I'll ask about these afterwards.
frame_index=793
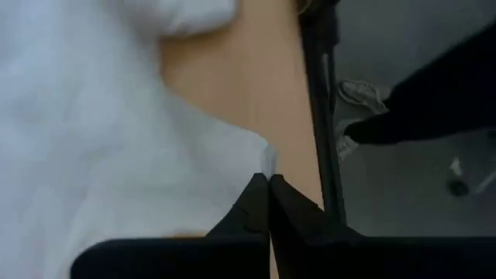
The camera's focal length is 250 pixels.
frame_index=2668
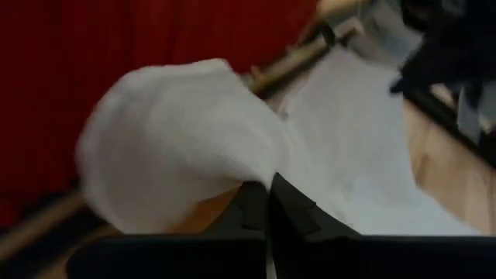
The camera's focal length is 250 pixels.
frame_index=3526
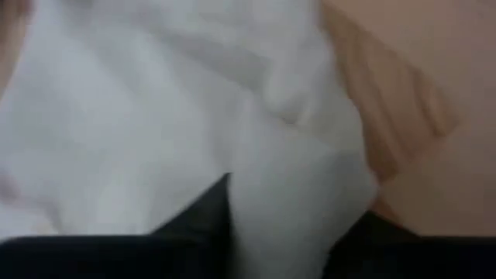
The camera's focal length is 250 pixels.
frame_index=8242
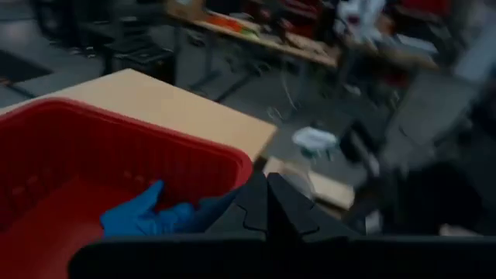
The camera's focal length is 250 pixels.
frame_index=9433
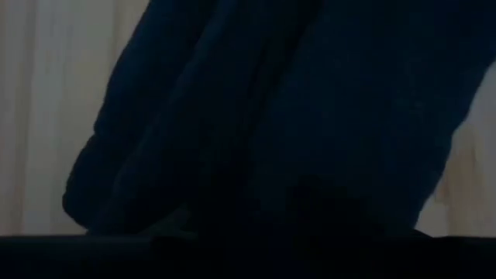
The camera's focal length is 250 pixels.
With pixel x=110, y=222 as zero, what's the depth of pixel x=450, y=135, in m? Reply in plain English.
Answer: The depth gap between pixel x=110, y=222 and the farther pixel x=450, y=135 is 0.021 m.
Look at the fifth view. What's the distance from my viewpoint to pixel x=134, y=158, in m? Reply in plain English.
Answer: The distance from the camera to pixel x=134, y=158 is 0.108 m.
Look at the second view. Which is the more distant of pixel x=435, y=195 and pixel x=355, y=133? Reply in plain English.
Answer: Depth comparison of pixel x=435, y=195 and pixel x=355, y=133: the farther is pixel x=435, y=195.
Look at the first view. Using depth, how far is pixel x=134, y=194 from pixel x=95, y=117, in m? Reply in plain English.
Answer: Pixel x=134, y=194 and pixel x=95, y=117 sit about 0.070 m from each other.
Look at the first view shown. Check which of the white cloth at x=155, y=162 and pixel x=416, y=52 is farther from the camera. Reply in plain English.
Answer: Of the white cloth at x=155, y=162 and pixel x=416, y=52, the one sitting further away is pixel x=416, y=52.
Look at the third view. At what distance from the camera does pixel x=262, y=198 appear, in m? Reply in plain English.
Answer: The range from the camera to pixel x=262, y=198 is 0.081 m.
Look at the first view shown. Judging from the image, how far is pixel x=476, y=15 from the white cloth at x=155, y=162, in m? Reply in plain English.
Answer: The estimated distance from the white cloth at x=155, y=162 to pixel x=476, y=15 is 1.850 m.
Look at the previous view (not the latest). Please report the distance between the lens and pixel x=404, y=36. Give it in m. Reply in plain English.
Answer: Pixel x=404, y=36 appears at a camera distance of 2.278 m.
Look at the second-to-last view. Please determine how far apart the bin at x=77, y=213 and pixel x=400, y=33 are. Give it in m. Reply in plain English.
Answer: A straight line from the bin at x=77, y=213 to pixel x=400, y=33 would be 2.911 m long.
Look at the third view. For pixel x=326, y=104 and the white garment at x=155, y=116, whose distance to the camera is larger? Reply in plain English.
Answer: Between pixel x=326, y=104 and the white garment at x=155, y=116, the one lying at greater depth is the white garment at x=155, y=116.
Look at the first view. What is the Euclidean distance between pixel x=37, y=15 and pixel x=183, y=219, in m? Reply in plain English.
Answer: The vector from pixel x=37, y=15 to pixel x=183, y=219 has a length of 0.200 m.
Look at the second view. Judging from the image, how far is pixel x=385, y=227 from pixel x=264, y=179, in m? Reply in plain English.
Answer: The direct distance between pixel x=385, y=227 and pixel x=264, y=179 works out to 0.287 m.
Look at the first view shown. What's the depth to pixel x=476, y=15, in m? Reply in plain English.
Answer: The distance between the camera and pixel x=476, y=15 comes out to 1.334 m.
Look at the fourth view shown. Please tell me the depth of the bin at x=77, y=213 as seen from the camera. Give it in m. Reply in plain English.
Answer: Measured from the camera, the bin at x=77, y=213 is 0.525 m away.
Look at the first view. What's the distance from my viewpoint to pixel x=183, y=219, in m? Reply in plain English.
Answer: The picture puts pixel x=183, y=219 at a depth of 0.205 m.
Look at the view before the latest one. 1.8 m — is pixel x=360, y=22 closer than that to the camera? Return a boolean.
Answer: False
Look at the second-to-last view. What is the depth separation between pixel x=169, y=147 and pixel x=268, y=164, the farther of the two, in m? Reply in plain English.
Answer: Pixel x=268, y=164 is more remote from the camera than pixel x=169, y=147 by 0.293 m.
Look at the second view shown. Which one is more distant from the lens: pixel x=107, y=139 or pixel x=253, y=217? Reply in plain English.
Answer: Of pixel x=107, y=139 and pixel x=253, y=217, the more remote from the camera is pixel x=107, y=139.
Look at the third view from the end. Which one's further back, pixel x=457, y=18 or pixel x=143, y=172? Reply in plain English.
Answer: From the camera's viewpoint, the farther of pixel x=457, y=18 and pixel x=143, y=172 is pixel x=143, y=172.
